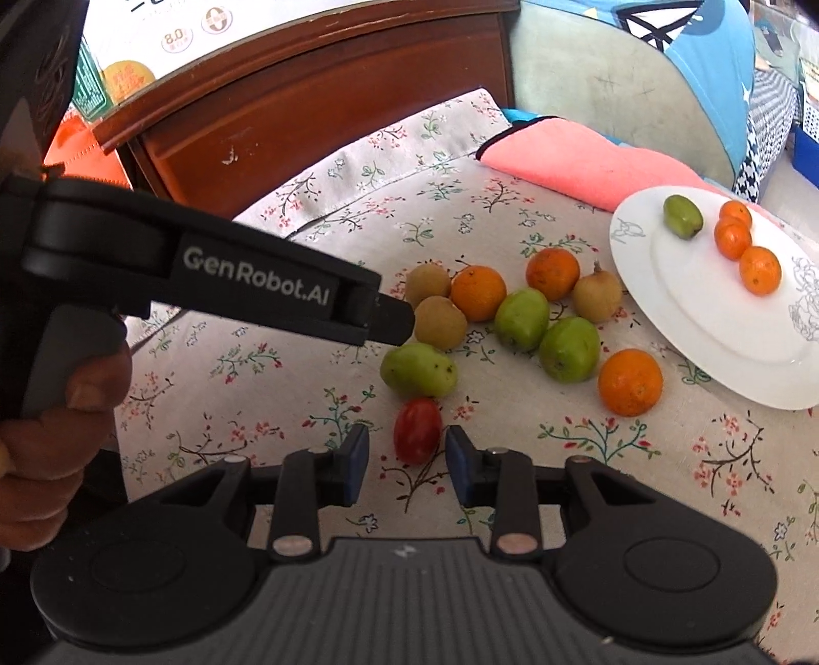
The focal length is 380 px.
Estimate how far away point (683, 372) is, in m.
0.16
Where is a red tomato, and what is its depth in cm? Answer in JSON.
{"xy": [416, 430], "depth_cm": 16.2}
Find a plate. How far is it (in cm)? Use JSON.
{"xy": [665, 307], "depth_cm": 17.7}
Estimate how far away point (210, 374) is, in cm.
23.2
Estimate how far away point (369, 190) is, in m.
0.34
